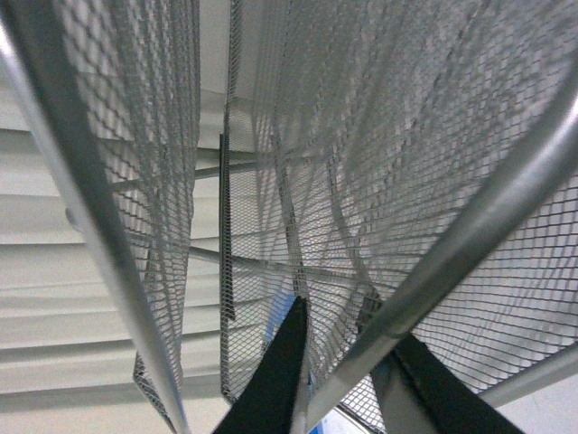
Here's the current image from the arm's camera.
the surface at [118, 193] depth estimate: 77 mm
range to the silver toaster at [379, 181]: not in frame
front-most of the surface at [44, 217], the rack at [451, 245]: the rack at [451, 245]
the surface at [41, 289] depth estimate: 567 mm
